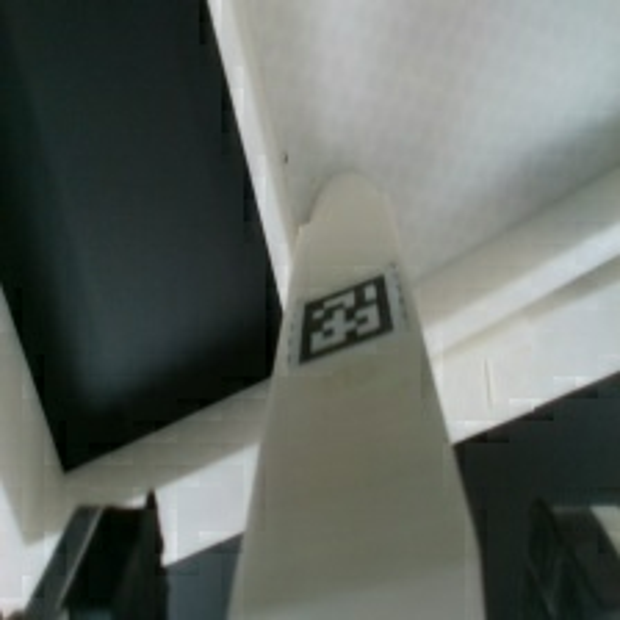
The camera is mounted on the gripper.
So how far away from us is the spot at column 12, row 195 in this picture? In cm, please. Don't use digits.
eighteen centimetres

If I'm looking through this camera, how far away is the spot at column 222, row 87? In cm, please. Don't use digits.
seventeen centimetres

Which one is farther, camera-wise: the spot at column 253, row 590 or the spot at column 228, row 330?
the spot at column 228, row 330

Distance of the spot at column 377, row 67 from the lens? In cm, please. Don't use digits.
sixteen centimetres

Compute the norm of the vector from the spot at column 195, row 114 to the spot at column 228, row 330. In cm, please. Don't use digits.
five centimetres

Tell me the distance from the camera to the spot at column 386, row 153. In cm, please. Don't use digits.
seventeen centimetres

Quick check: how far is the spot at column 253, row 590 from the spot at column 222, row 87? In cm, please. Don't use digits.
thirteen centimetres

